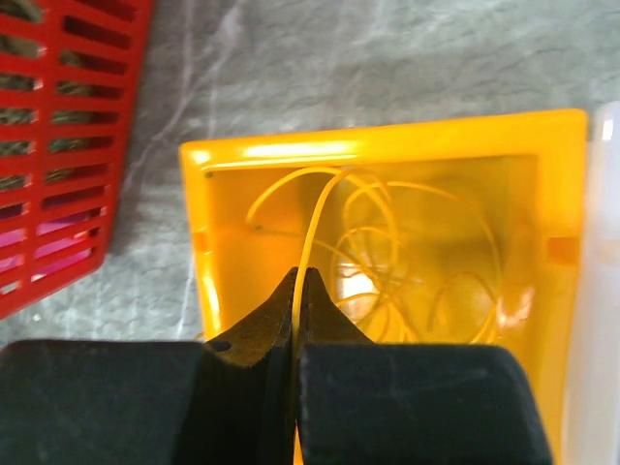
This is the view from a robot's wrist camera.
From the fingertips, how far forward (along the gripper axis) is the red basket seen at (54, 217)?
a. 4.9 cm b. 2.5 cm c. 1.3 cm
a. 4.9 cm
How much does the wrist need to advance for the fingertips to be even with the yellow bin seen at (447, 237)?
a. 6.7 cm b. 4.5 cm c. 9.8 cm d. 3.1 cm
d. 3.1 cm
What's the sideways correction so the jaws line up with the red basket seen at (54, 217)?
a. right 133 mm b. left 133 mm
b. left 133 mm
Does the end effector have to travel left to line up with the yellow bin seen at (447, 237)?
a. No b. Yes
a. No
